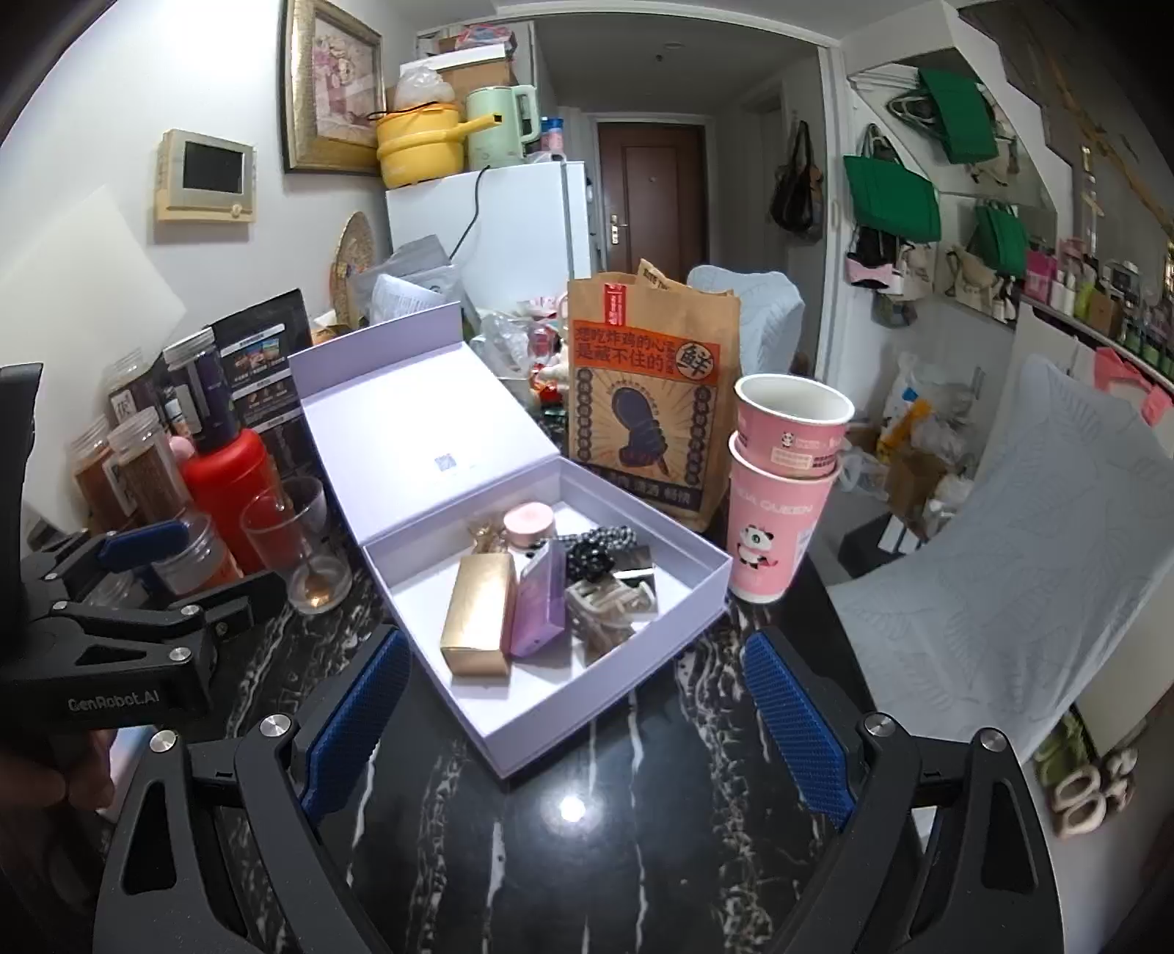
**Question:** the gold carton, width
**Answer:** roughly 4.9 centimeters

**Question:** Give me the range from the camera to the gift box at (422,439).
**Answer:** roughly 44.6 centimeters

